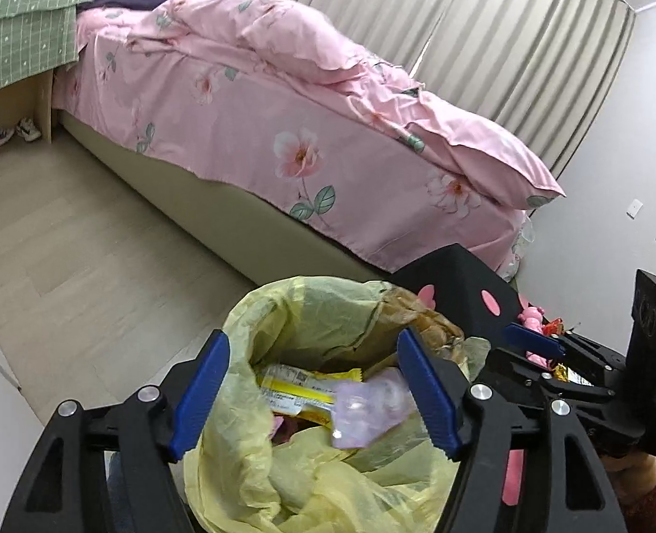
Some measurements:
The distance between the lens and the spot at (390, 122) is 50.1 cm.
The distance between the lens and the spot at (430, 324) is 28.4 cm.
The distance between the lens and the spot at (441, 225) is 54.8 cm.
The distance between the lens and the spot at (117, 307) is 64.1 cm.
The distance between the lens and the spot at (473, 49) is 155.9 cm.
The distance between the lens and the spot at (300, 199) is 63.8 cm.
